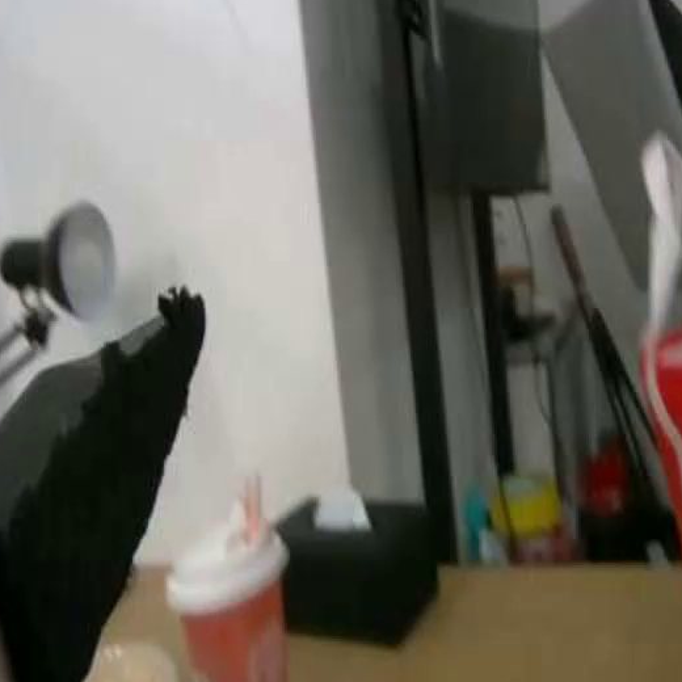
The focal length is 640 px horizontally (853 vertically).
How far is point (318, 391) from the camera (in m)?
0.978
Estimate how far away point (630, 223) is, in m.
2.084
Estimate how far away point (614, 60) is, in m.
1.729
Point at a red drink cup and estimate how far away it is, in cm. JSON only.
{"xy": [236, 631], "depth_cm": 47.0}
